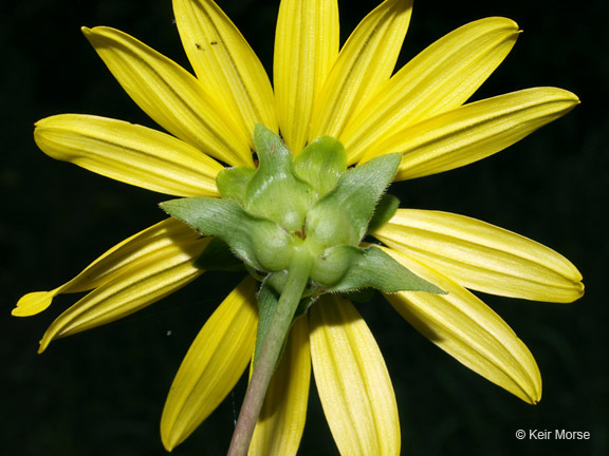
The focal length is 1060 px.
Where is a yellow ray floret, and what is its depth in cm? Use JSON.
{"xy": [473, 130], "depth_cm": 12.5}
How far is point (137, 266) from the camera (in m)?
0.127
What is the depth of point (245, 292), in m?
0.134
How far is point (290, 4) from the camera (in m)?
0.119
